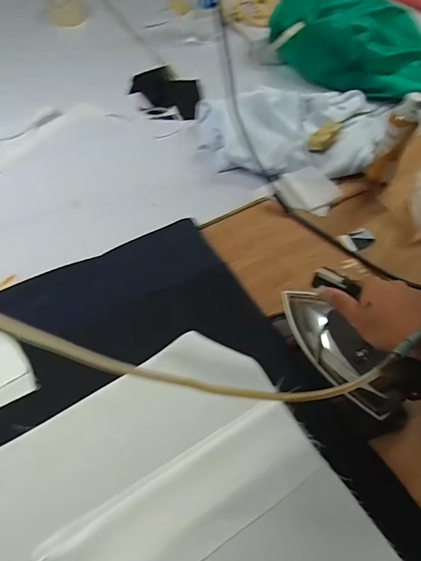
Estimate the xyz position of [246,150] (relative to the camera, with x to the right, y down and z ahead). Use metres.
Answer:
(0.070, -0.251, 0.766)

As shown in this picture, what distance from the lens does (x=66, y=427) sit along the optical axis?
56.1cm

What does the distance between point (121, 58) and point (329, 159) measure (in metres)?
0.776

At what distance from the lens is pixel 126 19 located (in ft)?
3.695

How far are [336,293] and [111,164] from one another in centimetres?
53.5

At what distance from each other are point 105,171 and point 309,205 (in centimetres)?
41.1

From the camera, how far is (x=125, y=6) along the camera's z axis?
1118mm

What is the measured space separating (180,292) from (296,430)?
315mm

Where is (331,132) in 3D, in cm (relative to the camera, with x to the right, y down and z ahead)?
(24.9, -30.4, 81.7)

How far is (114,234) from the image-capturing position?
0.734 m

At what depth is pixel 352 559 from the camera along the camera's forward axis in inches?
17.97

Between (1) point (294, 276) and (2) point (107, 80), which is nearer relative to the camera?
(1) point (294, 276)

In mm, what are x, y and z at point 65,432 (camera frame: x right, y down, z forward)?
(-205, 215, 562)

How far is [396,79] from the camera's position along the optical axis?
1.006m

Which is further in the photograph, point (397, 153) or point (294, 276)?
point (397, 153)

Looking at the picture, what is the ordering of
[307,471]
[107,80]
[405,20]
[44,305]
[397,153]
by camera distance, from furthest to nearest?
1. [107,80]
2. [405,20]
3. [397,153]
4. [44,305]
5. [307,471]

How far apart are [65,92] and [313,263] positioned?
43.65 inches

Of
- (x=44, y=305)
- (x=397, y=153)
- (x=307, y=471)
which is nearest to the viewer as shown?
(x=307, y=471)

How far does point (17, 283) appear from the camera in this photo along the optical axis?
66.0cm

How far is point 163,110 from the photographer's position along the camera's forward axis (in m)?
0.924

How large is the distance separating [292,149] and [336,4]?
0.486 meters

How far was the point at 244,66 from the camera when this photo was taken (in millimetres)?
1064
